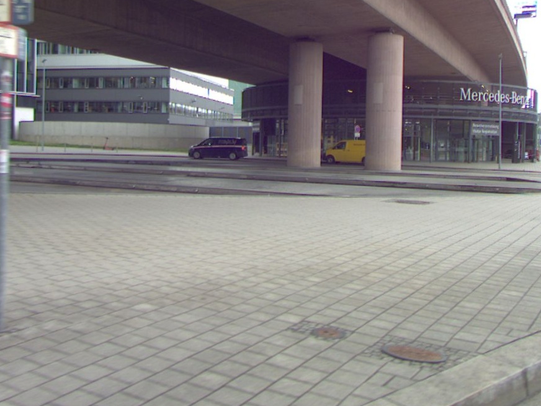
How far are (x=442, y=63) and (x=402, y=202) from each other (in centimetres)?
4009

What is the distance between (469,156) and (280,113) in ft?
59.2

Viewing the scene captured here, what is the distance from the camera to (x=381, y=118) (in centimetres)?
3381

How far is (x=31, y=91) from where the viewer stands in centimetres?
7607

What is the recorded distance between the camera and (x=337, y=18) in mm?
32149

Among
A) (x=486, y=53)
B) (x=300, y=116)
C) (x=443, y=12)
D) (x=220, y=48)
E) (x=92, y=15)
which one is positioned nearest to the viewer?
(x=92, y=15)

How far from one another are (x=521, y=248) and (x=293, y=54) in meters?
29.3

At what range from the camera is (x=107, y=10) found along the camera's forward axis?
1336 inches

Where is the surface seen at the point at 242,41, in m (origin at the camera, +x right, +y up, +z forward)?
(-2.26, 12.44, 48.33)

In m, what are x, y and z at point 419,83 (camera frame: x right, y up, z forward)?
(15.54, 12.07, 64.47)

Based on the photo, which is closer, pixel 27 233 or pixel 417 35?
pixel 27 233

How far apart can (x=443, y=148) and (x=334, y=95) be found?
18307 mm

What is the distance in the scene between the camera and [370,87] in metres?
34.2

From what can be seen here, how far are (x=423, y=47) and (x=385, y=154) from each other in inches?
461

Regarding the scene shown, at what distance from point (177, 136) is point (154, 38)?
1213 inches

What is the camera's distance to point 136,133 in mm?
65935

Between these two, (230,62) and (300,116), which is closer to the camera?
(300,116)

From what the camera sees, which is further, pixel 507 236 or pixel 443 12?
pixel 443 12

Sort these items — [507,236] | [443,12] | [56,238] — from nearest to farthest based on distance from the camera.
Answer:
[56,238] → [507,236] → [443,12]

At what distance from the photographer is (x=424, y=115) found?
181 feet

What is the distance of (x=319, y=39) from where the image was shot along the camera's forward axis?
3791 centimetres

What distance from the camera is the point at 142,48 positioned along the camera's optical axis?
42.2 meters

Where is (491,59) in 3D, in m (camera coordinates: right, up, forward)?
(22.95, 14.45, 64.47)
